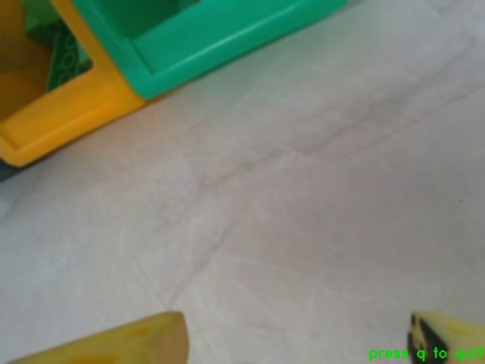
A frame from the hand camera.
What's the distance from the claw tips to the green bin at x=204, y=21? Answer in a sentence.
The fingertips are 142 millimeters from the green bin at x=204, y=21.
